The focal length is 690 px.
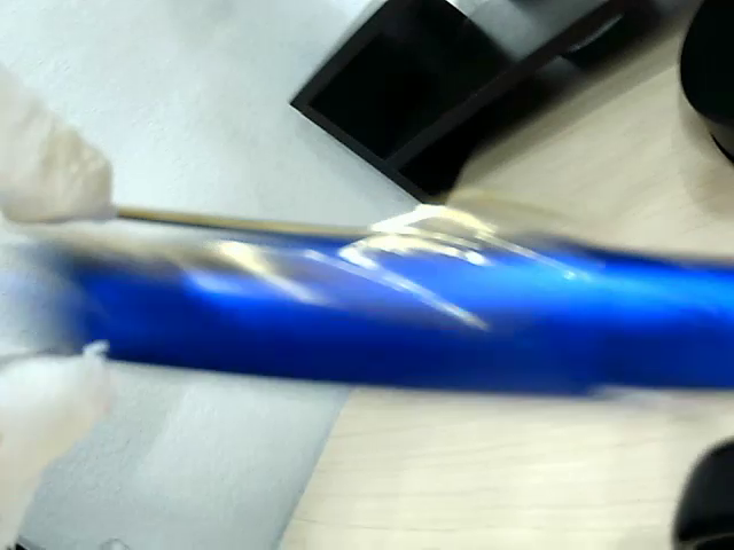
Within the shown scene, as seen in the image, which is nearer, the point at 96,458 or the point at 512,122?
the point at 96,458

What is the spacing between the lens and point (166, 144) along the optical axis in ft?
1.25

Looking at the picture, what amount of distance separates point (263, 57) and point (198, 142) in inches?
3.17

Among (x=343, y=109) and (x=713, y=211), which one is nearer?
(x=713, y=211)

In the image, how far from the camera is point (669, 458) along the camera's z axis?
0.562ft

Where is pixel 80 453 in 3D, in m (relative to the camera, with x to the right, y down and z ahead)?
(-0.163, 0.084, 0.306)

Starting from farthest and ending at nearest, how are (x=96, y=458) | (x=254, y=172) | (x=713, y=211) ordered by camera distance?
(x=254, y=172)
(x=96, y=458)
(x=713, y=211)

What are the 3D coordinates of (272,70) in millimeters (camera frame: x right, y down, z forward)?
(-84, -147, 428)

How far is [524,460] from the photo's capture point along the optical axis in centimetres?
22.3

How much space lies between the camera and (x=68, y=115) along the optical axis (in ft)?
1.15

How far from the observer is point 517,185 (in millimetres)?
354

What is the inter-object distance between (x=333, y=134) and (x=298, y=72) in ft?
0.18

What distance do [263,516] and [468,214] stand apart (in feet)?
0.67

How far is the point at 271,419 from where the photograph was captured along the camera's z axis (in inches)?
14.31

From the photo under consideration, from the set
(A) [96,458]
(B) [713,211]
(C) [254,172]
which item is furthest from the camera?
(C) [254,172]

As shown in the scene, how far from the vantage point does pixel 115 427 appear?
319 mm

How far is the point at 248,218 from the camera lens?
39.8 centimetres

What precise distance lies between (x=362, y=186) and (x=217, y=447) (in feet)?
0.64

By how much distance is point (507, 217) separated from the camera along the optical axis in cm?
34.3

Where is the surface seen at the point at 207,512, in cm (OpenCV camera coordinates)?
(-10.2, 11.9, 33.4)

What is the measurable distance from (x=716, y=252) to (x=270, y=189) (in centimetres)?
28.1

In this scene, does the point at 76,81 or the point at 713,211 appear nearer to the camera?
the point at 713,211

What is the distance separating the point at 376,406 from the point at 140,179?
188 mm
